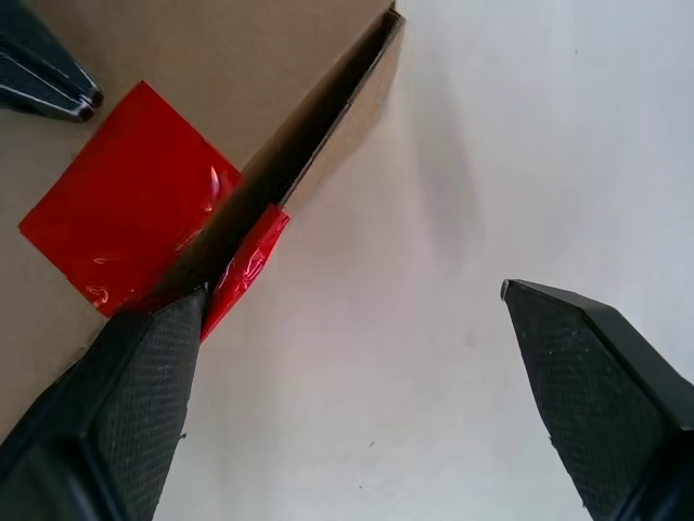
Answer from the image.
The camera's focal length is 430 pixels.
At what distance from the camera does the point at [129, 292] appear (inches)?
3.6 inches
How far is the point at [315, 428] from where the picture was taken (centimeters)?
15.0 centimeters
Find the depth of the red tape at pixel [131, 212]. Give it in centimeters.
9.4 centimeters
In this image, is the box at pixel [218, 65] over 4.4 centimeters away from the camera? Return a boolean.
true
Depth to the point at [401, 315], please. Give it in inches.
5.8 inches
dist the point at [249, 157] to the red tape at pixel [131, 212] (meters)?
0.029 meters
